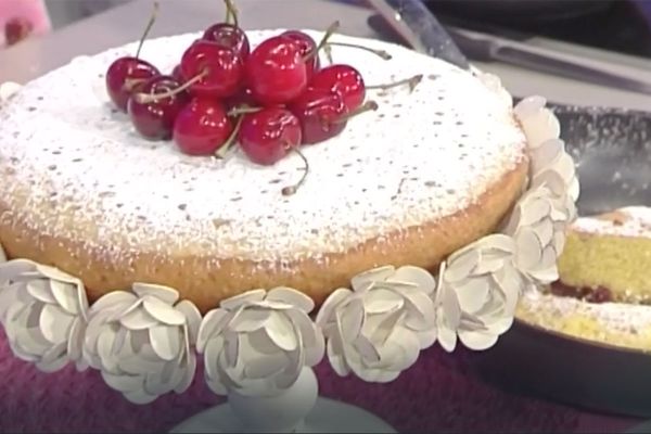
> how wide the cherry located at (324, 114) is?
2 centimeters.
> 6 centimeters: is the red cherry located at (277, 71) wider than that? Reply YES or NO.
NO.
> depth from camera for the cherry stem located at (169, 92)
76 centimeters.
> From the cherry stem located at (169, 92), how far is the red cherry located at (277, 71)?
5 centimeters.
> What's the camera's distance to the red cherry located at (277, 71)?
75 centimeters.
